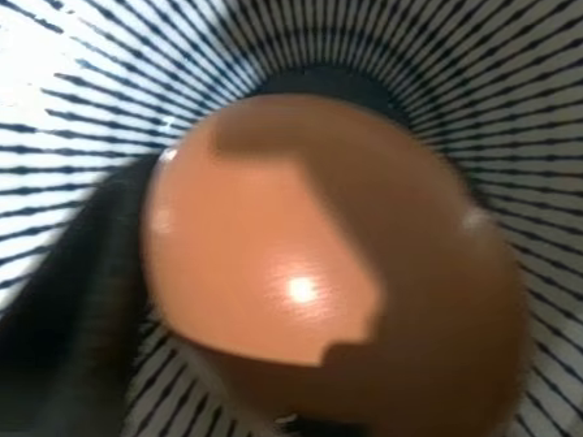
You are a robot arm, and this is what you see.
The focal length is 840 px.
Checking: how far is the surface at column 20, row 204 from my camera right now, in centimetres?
Approx. 12.0cm.
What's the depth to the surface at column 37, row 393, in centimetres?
Approx. 8.0cm.
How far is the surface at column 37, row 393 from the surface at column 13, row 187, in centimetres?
Approx. 4.7cm.
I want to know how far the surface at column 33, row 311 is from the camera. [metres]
Approx. 0.090m.
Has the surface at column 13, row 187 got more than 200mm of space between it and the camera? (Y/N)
N.
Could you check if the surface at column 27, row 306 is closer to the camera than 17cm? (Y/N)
Y.
